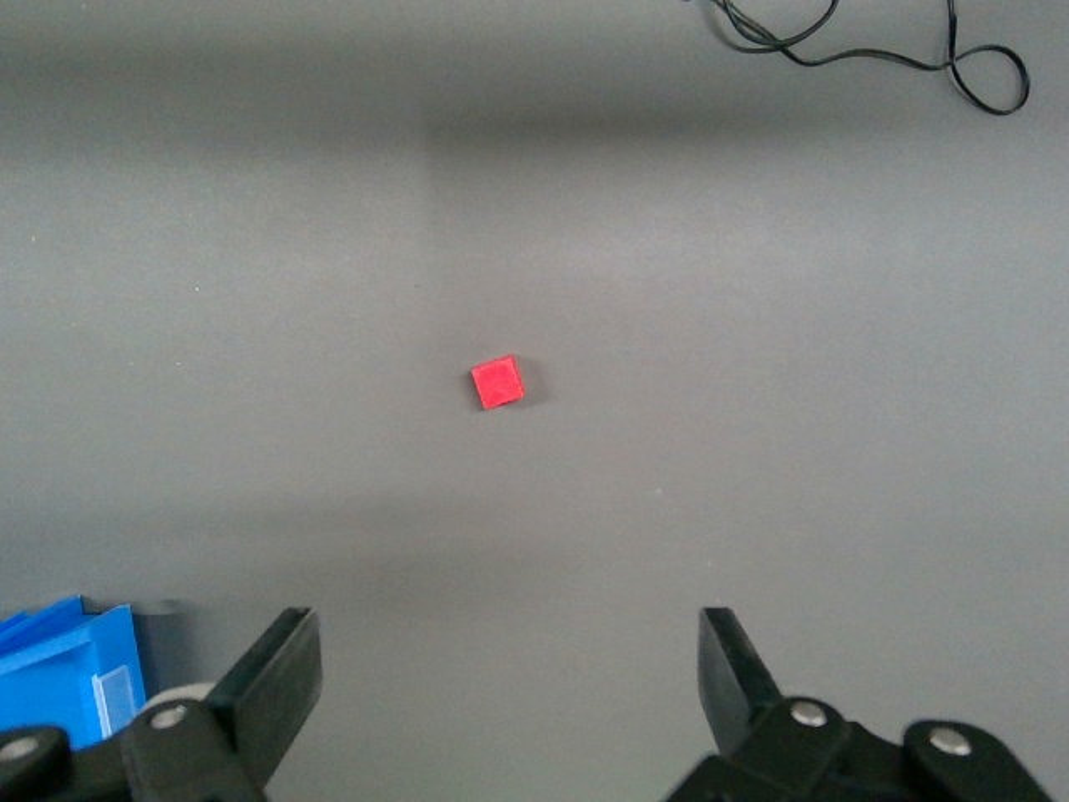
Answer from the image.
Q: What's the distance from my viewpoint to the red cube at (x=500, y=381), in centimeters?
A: 57.3 cm
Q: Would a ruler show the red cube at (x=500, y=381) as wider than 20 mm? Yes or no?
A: yes
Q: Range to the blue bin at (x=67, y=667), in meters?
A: 0.601 m
